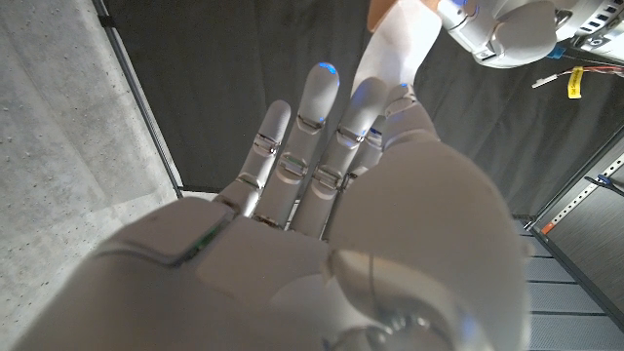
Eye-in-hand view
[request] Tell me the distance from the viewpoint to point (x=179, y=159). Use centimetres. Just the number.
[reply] 82.2
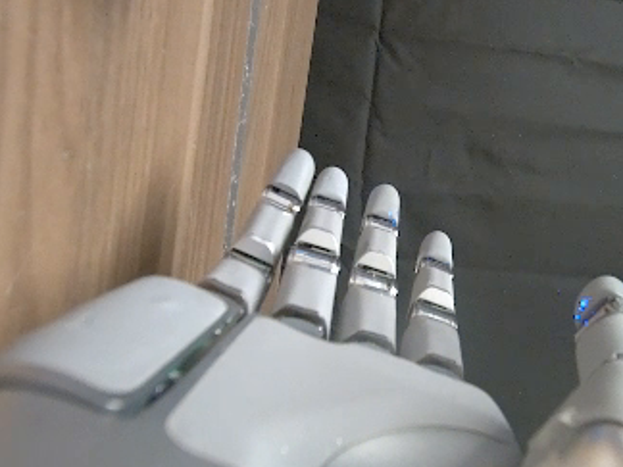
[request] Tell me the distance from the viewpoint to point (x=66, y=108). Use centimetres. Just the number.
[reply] 14.5
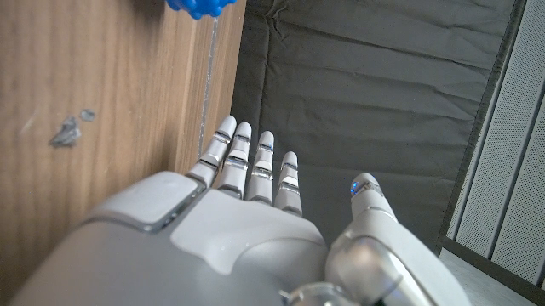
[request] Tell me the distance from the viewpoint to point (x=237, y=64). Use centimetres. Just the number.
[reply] 52.3
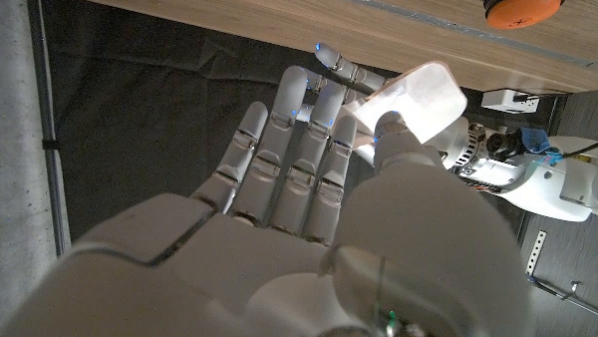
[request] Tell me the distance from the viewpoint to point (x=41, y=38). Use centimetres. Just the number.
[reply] 53.8
